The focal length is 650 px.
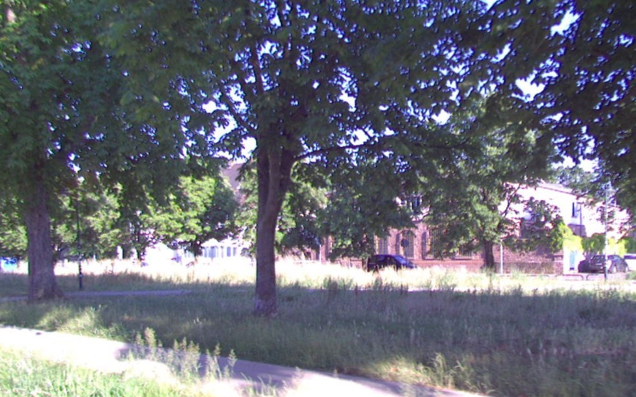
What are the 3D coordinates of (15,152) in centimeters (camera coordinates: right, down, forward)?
(-808, -117, 1831)

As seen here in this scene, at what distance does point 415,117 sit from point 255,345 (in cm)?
496

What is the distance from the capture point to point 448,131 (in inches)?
497

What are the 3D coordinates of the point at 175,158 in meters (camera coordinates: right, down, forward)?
(-3.76, -1.01, 17.83)

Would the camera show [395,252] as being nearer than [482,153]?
No

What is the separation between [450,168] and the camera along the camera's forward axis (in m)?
12.8

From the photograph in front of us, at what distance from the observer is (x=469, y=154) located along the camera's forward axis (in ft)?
41.4

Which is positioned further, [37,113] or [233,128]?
[37,113]

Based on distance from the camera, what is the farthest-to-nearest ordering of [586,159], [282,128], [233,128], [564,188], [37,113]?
[564,188] > [37,113] > [233,128] > [282,128] > [586,159]

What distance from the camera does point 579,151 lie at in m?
9.48

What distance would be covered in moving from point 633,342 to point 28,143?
1628 centimetres

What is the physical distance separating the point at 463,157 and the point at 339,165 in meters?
2.76

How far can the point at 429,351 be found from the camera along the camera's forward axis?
7.75 meters

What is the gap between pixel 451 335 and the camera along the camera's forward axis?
8.96 meters

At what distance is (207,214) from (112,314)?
43244 mm

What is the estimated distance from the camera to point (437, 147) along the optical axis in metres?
12.9

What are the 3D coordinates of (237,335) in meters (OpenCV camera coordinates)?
(-1.25, 2.09, 10.13)

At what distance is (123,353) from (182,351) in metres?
0.88

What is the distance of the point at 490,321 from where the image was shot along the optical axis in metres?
11.5

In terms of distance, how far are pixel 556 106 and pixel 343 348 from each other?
4.06 meters

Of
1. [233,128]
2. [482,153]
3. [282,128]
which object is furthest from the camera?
[233,128]

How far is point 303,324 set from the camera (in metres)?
11.0

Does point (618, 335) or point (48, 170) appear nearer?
point (618, 335)
